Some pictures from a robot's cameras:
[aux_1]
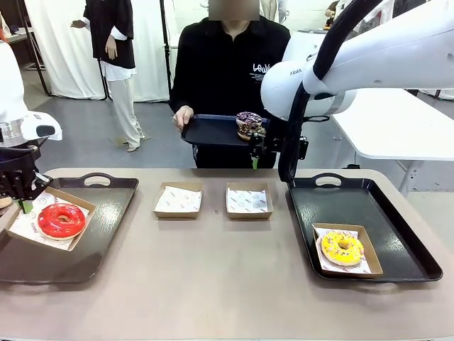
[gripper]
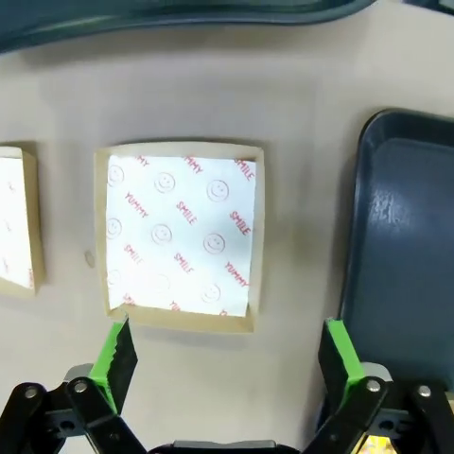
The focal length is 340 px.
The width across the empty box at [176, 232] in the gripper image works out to 14.0 cm.
